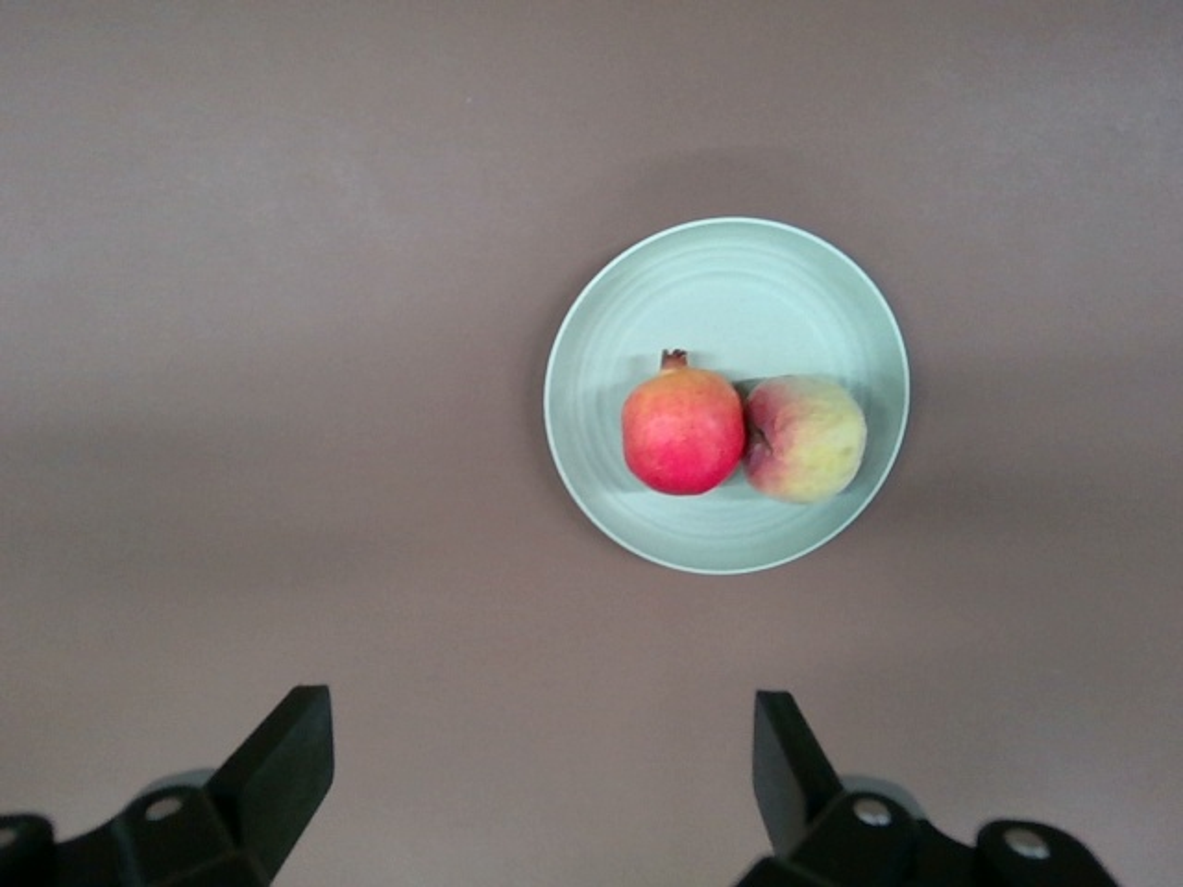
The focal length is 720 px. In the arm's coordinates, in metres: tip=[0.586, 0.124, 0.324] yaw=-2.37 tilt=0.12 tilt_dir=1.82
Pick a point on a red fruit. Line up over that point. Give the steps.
Red fruit: pixel (679, 416)
Spot straight below the gripper: (603, 433)
Error right in the image ≈ 0.046 m
Error up in the image ≈ 0.021 m
Image right, in the arm's axes = (cos(yaw), sin(yaw)) = (cos(-2.37), sin(-2.37)) = (-0.717, -0.697)
Image up, in the arm's axes = (-sin(yaw), cos(yaw)) = (0.697, -0.717)
Move = error right × image right + error up × image up = 0.046 × (-0.717, -0.697) + 0.021 × (0.697, -0.717) = (-0.018, -0.047) m
Goal = tip + move = (0.586, 0.124) + (-0.018, -0.047) = (0.568, 0.077) m
Distance to move = √((-0.018)² + (-0.047)²) = 0.050 m
Already lined up (within 0.02 m)? 0.050 ≥ 0.02, so no
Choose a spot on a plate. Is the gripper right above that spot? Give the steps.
Plate: pixel (758, 296)
Spot straight below the gripper: (603, 433)
Error right in the image ≈ 0.099 m
Error up in the image ≈ 0.086 m
Image right, in the arm's axes = (cos(yaw), sin(yaw)) = (cos(-2.37), sin(-2.37)) = (-0.717, -0.697)
Image up, in the arm's axes = (-sin(yaw), cos(yaw)) = (0.697, -0.717)
Move = error right × image right + error up × image up = 0.099 × (-0.717, -0.697) + 0.086 × (0.697, -0.717) = (-0.011, -0.131) m
Goal = tip + move = (0.586, 0.124) + (-0.011, -0.131) = (0.575, -0.007) m
Distance to move = √((-0.011)² + (-0.131)²) = 0.131 m
Lined up (within 0.02 m)? 0.131 ≥ 0.02, so no
